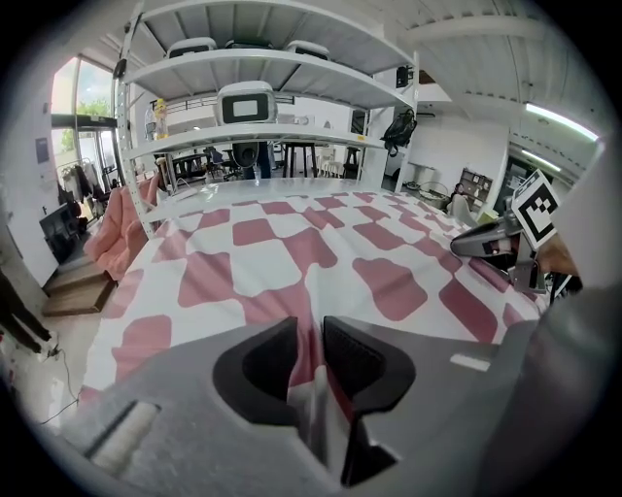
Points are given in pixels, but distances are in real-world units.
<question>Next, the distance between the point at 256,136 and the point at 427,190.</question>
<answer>~5.21 m</answer>
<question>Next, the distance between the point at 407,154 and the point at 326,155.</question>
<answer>~3.11 m</answer>
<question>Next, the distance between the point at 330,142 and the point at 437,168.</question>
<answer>~4.61 m</answer>
